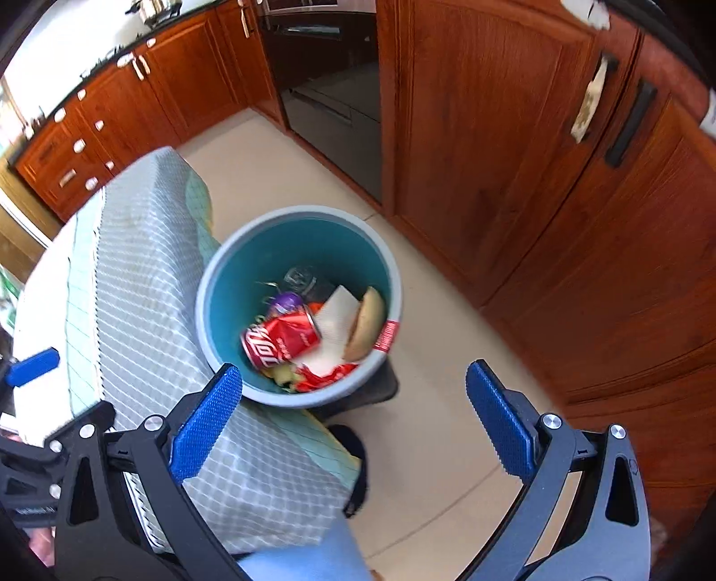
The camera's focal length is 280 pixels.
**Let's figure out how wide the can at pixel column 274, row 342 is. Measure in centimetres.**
5.5

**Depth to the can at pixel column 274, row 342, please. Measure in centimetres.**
31.3

